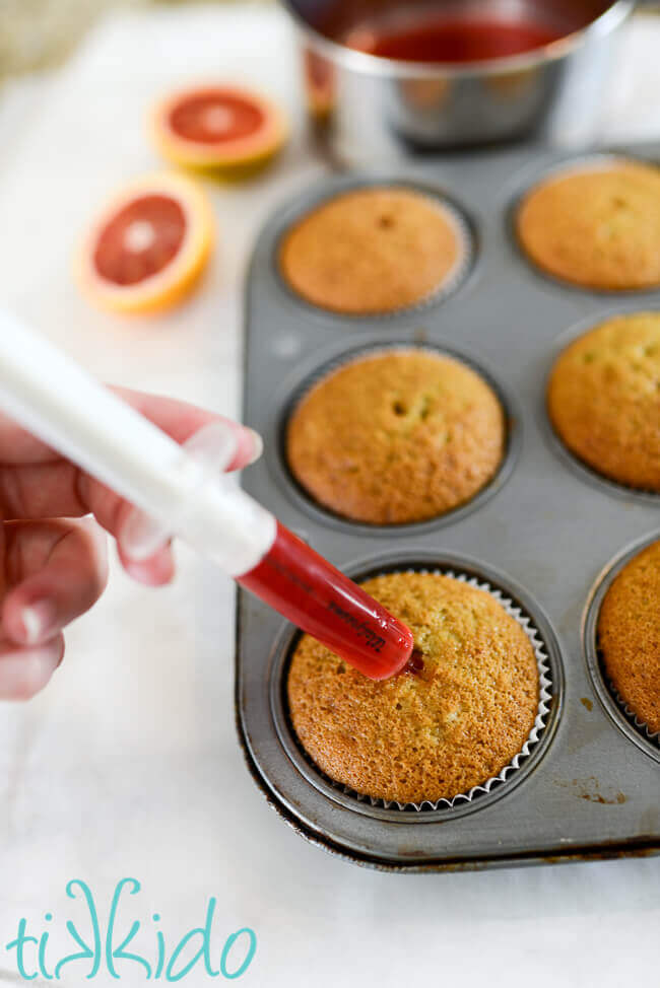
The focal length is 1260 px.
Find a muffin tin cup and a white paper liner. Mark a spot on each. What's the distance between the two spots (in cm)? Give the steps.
Muffin tin cup: at (444, 801), depth ≈ 31.6 cm
White paper liner: at (531, 737), depth ≈ 32.0 cm
Gap across the image ≈ 2.7 cm
Depth gap = 32.0 - 31.6 = 0.4 cm
Total distance = sqrt(gap across the image^2 + depth gap^2) = sqrt(2.7^2 + 0.4^2) = 2.7 cm
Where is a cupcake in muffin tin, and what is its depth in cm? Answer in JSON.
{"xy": [424, 701], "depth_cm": 32.0}
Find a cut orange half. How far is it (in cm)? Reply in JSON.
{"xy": [147, 244], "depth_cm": 45.6}
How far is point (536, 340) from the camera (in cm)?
39.6
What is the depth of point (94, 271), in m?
0.46
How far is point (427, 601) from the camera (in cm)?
33.6
